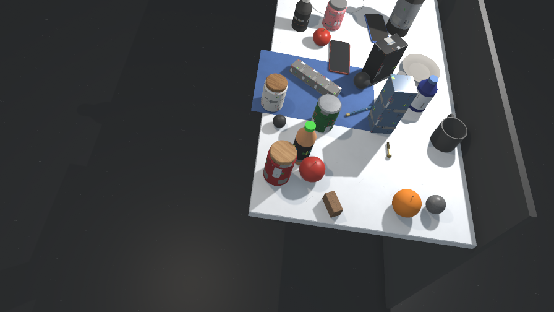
Operator: Please tell me the depth of the box at <332, 203> as seen from the camera.
Robot: about 1.24 m
Operator: what is distance of the mug at <451, 129> to the camera
Robot: about 1.46 m
Operator: What's the depth to point <371, 75>?
Robot: about 1.51 m
Operator: what is distance between the box at <332, 203> and the phone at <376, 27>
Robot: about 0.81 m
Operator: Which is the more distant of the jar at <274, 92> and the phone at <376, 27>?
Robot: the phone
Operator: Estimate the real-world distance between the jar at <274, 92> and the mug at <451, 129>.
Robot: about 0.61 m
Operator: Which is closer: point <392, 19>, point <265, 34>?
Robot: point <392, 19>
Operator: I wonder if point <345, 1> is further away from the camera than point <52, 16>. Return a boolean.
Robot: false
